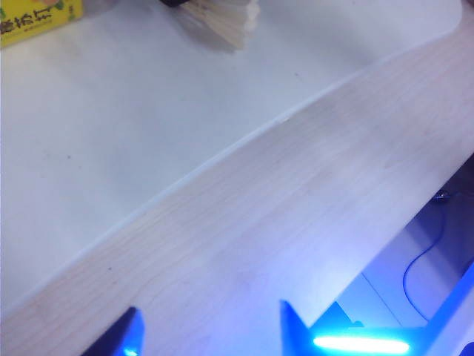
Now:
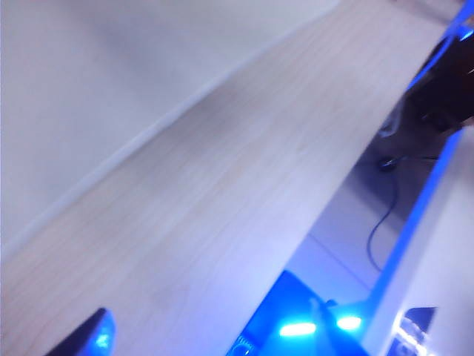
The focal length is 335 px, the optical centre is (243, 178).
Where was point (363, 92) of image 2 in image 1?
[455, 122]
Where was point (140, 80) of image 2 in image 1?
[263, 78]
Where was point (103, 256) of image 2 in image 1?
[199, 232]
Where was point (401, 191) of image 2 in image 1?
[449, 228]
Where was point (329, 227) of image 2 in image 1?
hidden
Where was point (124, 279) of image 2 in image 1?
[214, 258]
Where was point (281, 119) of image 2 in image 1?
[372, 134]
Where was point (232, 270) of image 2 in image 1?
[309, 271]
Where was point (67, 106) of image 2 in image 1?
[201, 92]
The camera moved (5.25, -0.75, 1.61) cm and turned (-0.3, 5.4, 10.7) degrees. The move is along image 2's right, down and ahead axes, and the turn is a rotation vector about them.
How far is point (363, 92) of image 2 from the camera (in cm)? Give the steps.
In image 1: (455, 122)
Lens distortion: small
Corrected for the turn = (455, 122) rotated by (0.3, -5.4, -10.7) degrees = (400, 89)
Disparity in x = 400 - 363 = 37 px
Pixels from centre = 400 - 243 = 157 px
Depth = (focal length * move right - pixels from centre * move ahead) / disparity = (335 * 5.25 - 157 * 1.61) / 37 = (1758.75 - 252.77) / 37 = 1505.98 / 37 = 40.7 cm
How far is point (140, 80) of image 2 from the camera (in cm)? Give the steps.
In image 1: (263, 78)
Lens distortion: small
Corrected for the turn = (263, 78) rotated by (0.3, -5.4, -10.7) degrees = (212, 77)
Disparity in x = 212 - 140 = 72 px
Pixels from centre = 212 - 243 = -31 px
Depth = (focal length * move right - pixels from centre * move ahead) / disparity = (335 * 5.25 - (-31) * 1.61) / 72 = (1758.75 - (-49.91)) / 72 = 1808.66 / 72 = 25.1 cm
